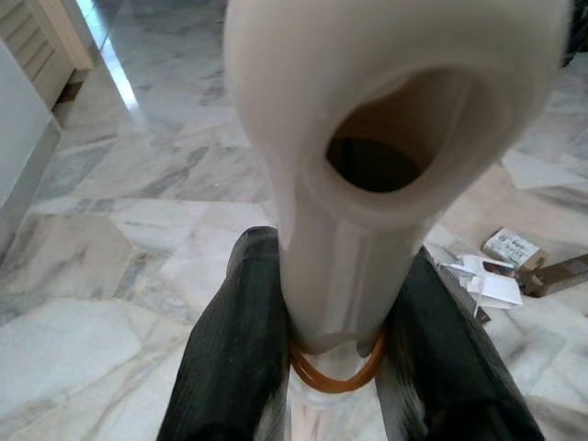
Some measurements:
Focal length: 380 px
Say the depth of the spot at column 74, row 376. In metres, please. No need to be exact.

0.86

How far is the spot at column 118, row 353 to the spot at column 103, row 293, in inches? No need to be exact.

8

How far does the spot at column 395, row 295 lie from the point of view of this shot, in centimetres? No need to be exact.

6

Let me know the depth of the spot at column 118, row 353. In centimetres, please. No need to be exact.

88

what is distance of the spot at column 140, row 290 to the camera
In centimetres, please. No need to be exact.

100

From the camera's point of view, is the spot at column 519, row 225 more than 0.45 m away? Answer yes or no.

yes

